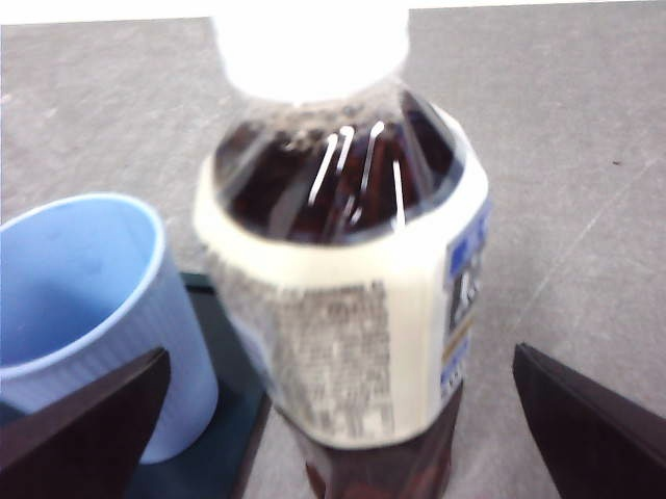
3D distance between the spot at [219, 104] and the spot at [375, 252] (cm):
42
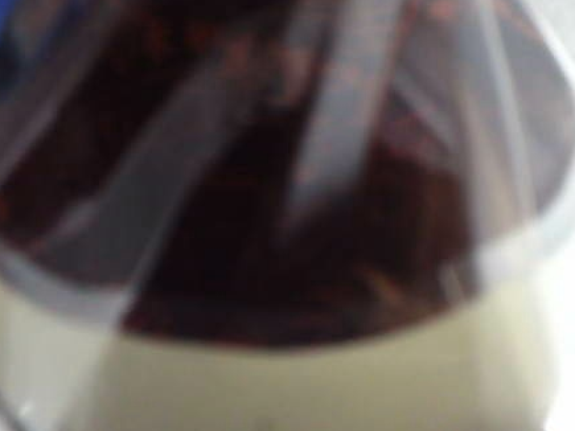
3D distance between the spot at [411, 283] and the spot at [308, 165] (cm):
5
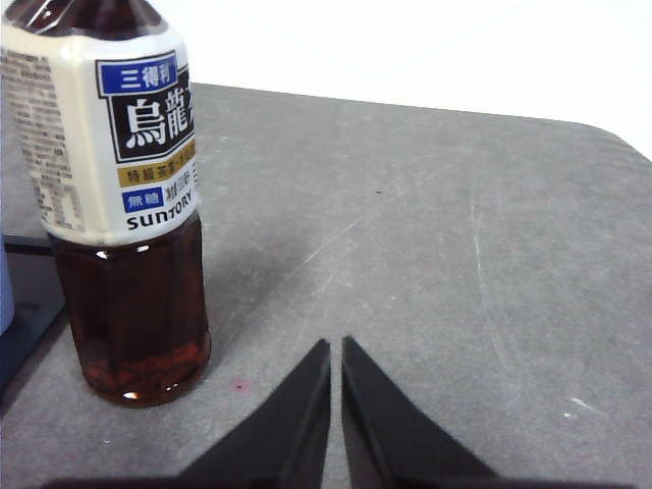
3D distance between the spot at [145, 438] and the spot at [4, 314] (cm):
11
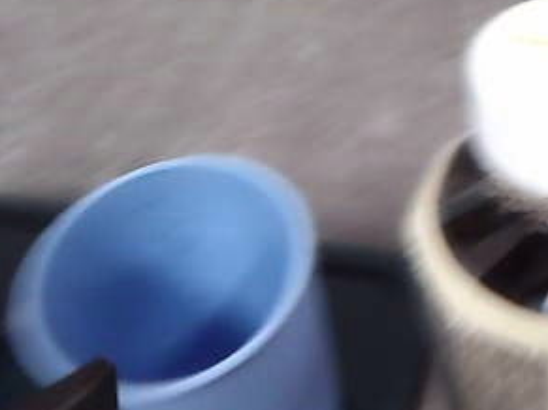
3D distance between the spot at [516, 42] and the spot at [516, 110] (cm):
1
